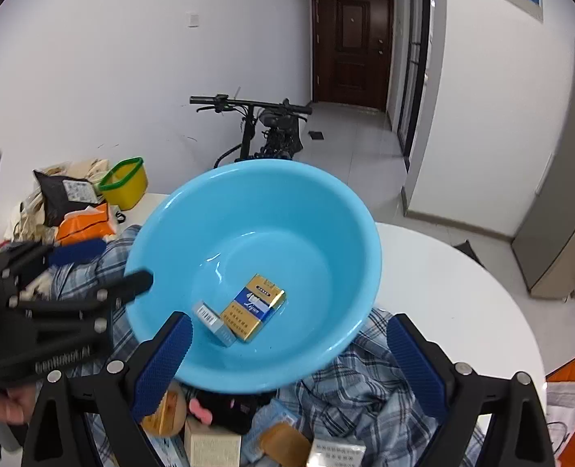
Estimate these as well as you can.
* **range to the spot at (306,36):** 2695 millimeters
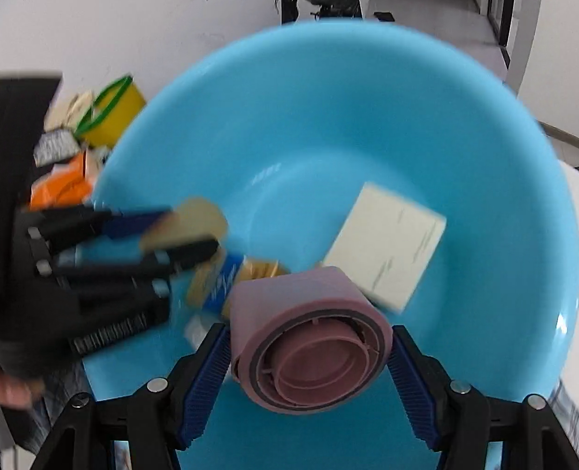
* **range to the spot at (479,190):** 127 millimeters
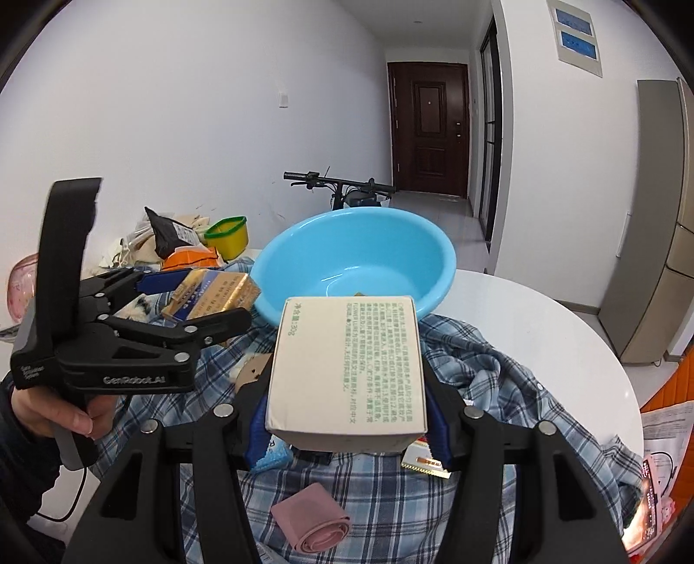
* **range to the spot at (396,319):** 103 millimeters
